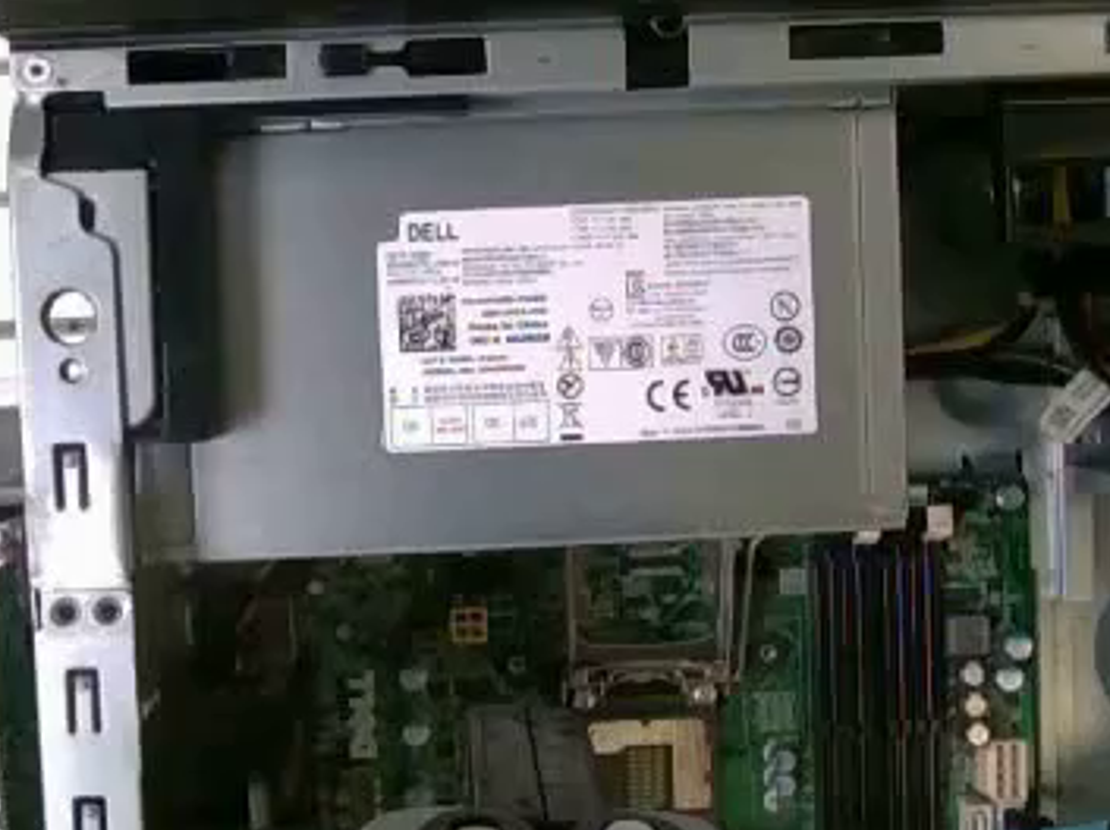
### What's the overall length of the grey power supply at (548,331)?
12.2 centimeters

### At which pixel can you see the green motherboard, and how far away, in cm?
(378,646), 36.9 centimeters

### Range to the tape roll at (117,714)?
Not in the image

